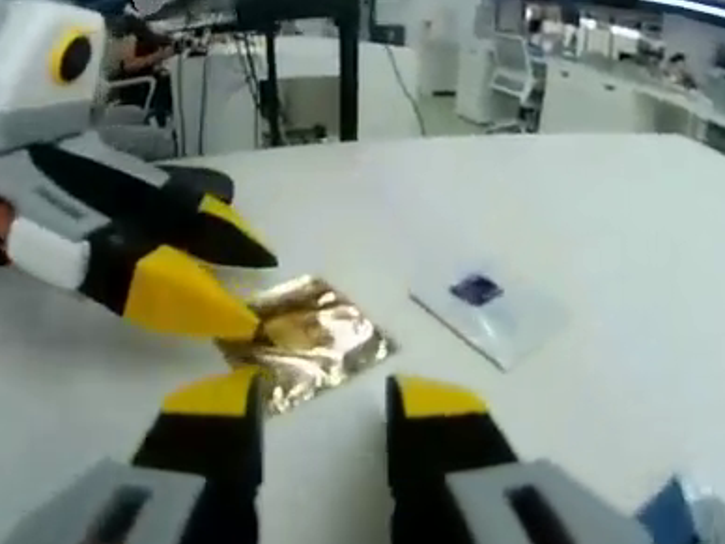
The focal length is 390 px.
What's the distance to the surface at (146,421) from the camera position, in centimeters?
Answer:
12.7
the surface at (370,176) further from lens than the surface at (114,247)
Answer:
Yep
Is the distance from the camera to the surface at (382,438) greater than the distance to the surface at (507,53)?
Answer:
Nope
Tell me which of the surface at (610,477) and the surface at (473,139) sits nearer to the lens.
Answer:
surface at (610,477)
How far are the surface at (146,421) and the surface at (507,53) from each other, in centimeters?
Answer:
340.6
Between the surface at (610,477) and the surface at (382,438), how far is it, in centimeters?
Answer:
9.4
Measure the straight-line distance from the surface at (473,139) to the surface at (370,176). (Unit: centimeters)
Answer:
18.6
